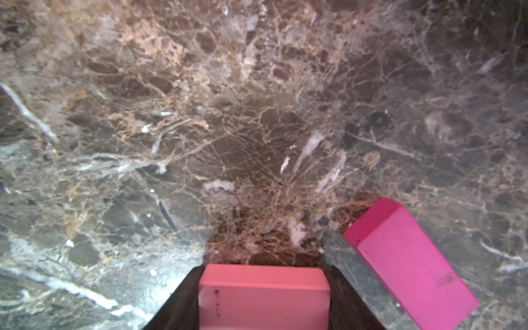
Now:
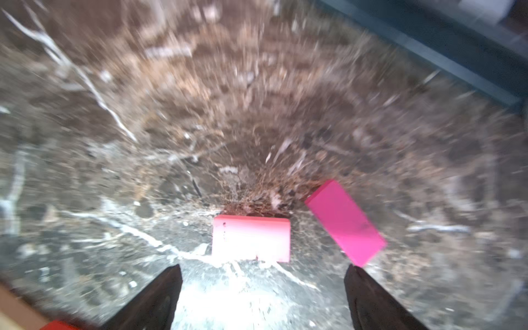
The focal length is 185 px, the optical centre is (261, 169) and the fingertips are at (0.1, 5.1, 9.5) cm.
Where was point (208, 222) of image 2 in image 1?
[189, 269]
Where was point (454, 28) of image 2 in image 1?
out of view
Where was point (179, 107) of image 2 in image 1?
[127, 76]
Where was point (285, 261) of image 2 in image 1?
out of view
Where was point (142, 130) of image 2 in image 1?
[64, 120]
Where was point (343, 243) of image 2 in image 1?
[411, 306]
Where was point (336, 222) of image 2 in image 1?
[401, 274]
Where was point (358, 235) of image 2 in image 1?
[434, 293]
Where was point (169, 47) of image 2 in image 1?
out of view
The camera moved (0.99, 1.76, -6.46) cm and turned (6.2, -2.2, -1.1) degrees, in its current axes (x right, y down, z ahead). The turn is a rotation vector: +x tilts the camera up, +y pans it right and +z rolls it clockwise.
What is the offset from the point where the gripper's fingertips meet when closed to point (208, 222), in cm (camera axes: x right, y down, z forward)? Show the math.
Match in image 1: (189, 269)
Lens distortion: small
Corrected for the turn = (189, 269) rotated by (-6.2, 2.2, 1.1) degrees = (190, 293)
Shift in y = 293 - 222 = 71 px
Pixels from centre = 293 - 169 = 124 px
Depth = (focal length * move down - pixels from centre * move ahead) / shift = (185 * 1.76 - 124 * (-6.46)) / 71 = (325.6 - (-801.04)) / 71 = 1126.64 / 71 = 15.9 cm
Right of the camera ≈ -4.6 cm
Down from the camera ≈ 4.2 cm
From the fingertips = (right, down, depth) - fingertips = (-4.6, 4.2, 15.9) - (0.1, 5.1, 9.5) = (-4.7, -0.9, 6.4) cm
Would closing now pinch that exact spot? no
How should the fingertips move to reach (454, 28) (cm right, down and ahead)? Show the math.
Match in image 1: out of view, so can't triangulate
Estimated depth ≈ 13.2 cm
Right of the camera ≈ 13.8 cm
Down from the camera ≈ -9.4 cm
From the fingertips = (right, down, depth) - fingertips = (13.8, -9.4, 13.2) - (0.1, 5.1, 9.5) = (13.7, -14.5, 3.7) cm
Would closing now pinch that exact spot? no
